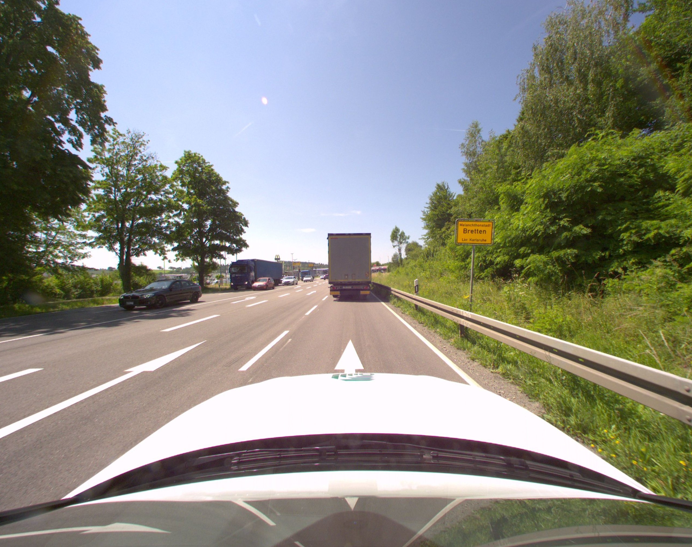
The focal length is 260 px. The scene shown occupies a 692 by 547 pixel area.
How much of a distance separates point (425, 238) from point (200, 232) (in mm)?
35341

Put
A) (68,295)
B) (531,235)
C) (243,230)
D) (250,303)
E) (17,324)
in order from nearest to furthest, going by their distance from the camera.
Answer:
(531,235)
(17,324)
(250,303)
(68,295)
(243,230)

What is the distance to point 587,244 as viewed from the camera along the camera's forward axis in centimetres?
766

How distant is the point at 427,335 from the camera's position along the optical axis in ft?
21.2

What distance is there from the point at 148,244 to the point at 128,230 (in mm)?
5005

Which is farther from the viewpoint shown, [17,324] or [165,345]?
[17,324]

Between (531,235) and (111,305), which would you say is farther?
(111,305)

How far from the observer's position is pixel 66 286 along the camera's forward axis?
2791 cm

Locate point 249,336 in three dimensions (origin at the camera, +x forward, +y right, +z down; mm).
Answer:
(6809, -2479, 1594)

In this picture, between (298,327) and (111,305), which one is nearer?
(298,327)

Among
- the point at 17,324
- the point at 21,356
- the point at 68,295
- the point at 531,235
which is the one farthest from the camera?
the point at 68,295

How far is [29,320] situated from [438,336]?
16.4m

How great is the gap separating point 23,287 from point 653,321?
34.6 m

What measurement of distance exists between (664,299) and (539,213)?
4.17 m

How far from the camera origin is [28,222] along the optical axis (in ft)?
52.0

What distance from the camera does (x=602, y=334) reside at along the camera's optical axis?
5.12 meters

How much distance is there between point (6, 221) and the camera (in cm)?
1496

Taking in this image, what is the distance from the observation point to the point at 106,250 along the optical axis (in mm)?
29785

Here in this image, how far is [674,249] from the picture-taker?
5.81 m

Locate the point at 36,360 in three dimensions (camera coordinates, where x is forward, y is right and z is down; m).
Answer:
(5.09, -5.89, 1.64)

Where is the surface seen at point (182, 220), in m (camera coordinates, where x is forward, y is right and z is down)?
(31.95, -19.75, -6.26)

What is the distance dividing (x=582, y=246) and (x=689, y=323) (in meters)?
3.77

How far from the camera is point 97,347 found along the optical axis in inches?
233
